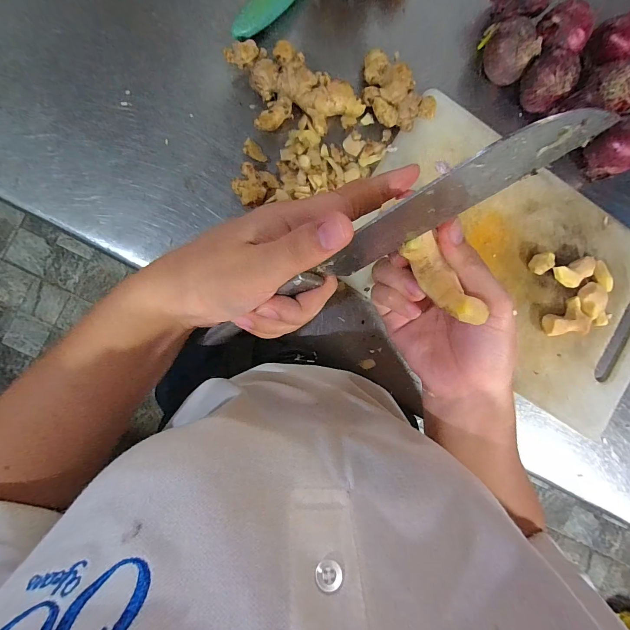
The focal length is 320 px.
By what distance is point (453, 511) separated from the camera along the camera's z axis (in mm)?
162

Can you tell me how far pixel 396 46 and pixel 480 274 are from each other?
36.8 cm

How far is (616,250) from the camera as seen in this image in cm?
39.9

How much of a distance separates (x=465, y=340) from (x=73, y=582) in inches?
8.27

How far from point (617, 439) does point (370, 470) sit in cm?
42.8

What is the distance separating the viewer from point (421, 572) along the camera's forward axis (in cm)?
14.1

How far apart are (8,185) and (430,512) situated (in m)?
0.49

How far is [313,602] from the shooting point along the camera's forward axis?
12.3cm

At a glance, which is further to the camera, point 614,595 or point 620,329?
point 614,595

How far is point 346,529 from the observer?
5.80 inches

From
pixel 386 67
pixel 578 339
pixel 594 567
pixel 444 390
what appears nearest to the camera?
pixel 444 390

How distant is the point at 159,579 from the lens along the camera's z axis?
121 millimetres

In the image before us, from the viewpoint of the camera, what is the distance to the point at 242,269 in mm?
152

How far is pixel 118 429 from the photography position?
21.0cm

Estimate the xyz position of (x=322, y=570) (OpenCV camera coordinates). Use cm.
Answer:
(0.3, 10.6, 13.2)

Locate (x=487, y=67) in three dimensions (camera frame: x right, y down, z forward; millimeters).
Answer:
(200, -287, 370)

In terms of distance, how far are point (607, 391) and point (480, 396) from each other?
328 mm

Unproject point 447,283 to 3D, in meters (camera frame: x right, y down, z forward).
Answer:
(0.074, -0.017, 0.178)

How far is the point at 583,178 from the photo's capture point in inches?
16.09

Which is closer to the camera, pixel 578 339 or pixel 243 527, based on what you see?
pixel 243 527

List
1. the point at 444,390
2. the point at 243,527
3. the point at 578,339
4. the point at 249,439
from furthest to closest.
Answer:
the point at 578,339, the point at 444,390, the point at 249,439, the point at 243,527

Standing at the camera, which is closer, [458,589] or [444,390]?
[458,589]

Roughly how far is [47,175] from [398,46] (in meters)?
0.43
